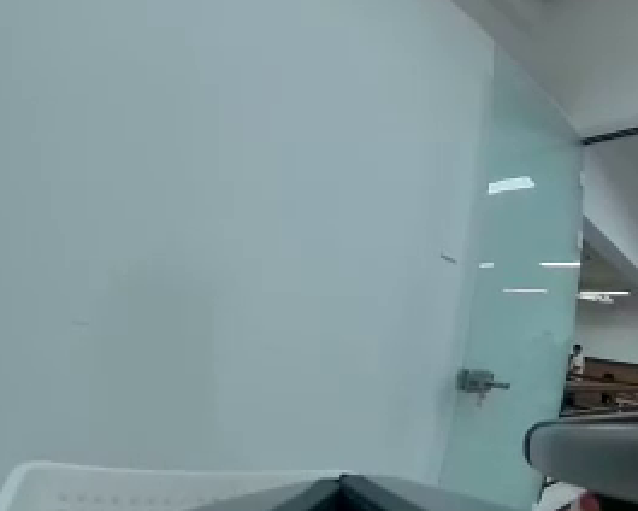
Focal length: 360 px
depth from camera for the basket near (111, 500)
(in mm) Number only. If something is missing from the image, reply N/A.
Answer:
253
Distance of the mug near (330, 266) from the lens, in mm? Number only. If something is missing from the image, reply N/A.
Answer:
N/A
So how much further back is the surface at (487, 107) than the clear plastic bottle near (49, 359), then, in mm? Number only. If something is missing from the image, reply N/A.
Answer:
N/A
camera to the surface at (215, 295) distance pls
(in mm) Number only.
Answer:
825
